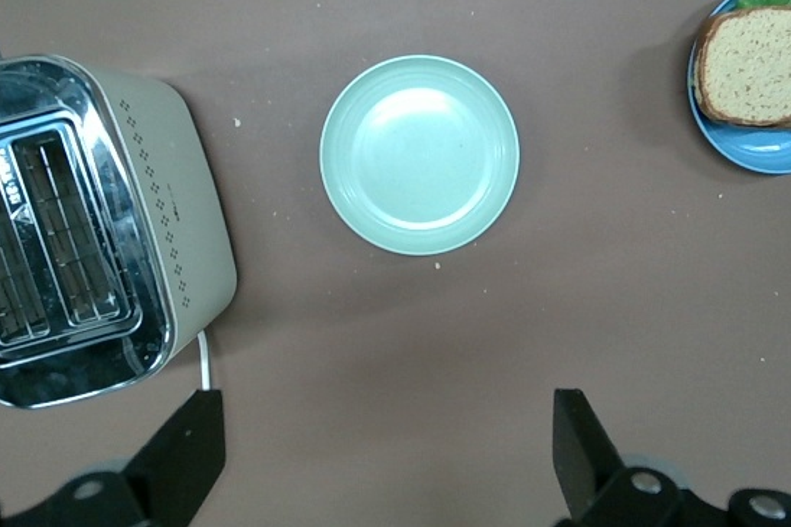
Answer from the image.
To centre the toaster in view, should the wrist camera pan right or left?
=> left
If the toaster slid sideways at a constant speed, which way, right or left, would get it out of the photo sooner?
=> left
